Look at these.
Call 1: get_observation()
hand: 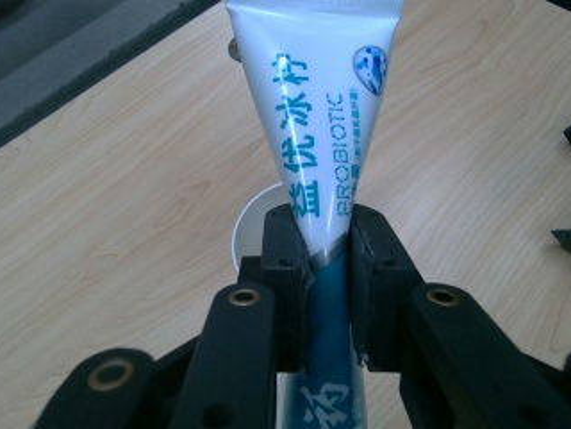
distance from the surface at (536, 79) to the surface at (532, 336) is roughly 23.6 centimetres
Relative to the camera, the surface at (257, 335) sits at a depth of 6.0 centimetres.
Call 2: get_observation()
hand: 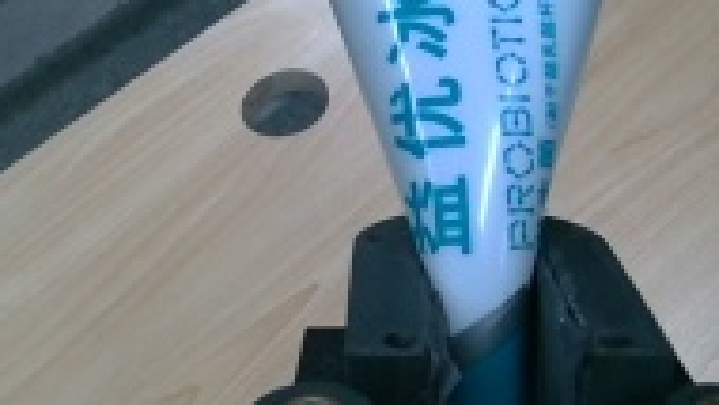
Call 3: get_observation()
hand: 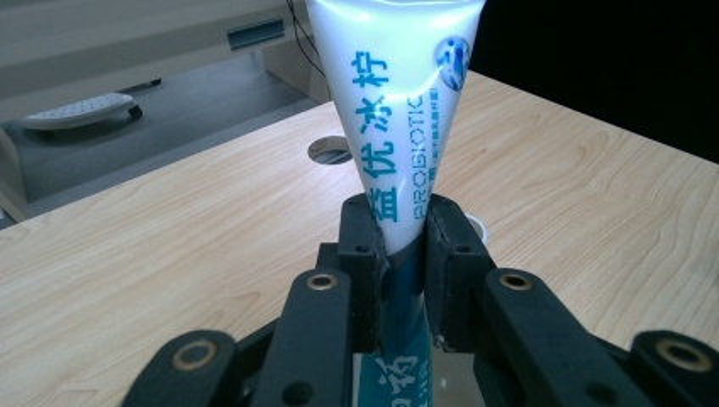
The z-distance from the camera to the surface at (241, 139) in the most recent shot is 38.1 centimetres.
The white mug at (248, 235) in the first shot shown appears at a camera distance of 23.1 centimetres.
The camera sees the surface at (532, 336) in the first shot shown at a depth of 26.6 centimetres.
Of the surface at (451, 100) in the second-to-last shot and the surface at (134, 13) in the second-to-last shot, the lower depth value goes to the surface at (451, 100) in the second-to-last shot.
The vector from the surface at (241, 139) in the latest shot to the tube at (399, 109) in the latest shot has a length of 33.3 centimetres.
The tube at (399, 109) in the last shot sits 7.8 centimetres from the camera.
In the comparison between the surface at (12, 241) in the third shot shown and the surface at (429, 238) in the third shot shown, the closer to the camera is the surface at (429, 238) in the third shot shown.
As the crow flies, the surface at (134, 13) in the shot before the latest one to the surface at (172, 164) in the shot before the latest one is 113.7 centimetres.
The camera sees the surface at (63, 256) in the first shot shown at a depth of 32.9 centimetres.
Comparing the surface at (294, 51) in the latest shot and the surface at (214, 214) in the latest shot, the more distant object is the surface at (294, 51) in the latest shot.
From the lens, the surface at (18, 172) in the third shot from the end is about 37.2 centimetres away.
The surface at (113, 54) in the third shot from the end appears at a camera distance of 131.0 centimetres.
